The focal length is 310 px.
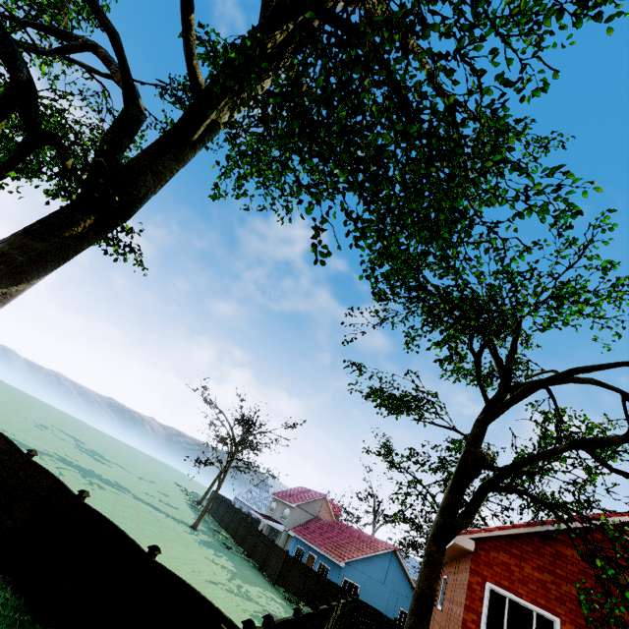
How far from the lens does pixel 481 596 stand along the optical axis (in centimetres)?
1013

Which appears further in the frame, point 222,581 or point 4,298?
point 222,581

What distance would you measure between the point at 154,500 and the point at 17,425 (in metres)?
16.3

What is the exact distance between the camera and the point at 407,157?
7484mm

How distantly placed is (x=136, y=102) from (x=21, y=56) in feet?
16.9

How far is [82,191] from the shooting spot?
545 cm

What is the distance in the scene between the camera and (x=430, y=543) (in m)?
9.24

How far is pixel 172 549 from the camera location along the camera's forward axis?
20016 mm

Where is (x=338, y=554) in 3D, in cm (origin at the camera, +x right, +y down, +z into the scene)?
(222, 2215, 2898)

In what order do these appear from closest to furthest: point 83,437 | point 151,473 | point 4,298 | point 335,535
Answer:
point 4,298
point 335,535
point 83,437
point 151,473

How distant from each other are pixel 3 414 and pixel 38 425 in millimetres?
7550

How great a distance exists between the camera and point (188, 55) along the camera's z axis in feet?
20.9

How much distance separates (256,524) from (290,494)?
8434 millimetres

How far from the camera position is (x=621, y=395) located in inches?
517

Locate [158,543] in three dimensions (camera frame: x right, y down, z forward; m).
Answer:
(-9.71, 14.31, 19.61)

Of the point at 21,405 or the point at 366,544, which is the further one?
the point at 21,405

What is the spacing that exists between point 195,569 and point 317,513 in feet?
104

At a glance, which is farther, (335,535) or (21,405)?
(21,405)

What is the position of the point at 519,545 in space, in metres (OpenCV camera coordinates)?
(6.97, 7.88, 10.70)

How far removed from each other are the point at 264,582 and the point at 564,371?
27.4 metres

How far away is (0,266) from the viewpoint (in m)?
4.48

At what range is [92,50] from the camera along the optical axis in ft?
27.7

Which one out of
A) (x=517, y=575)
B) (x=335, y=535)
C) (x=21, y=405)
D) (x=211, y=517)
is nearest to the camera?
(x=517, y=575)
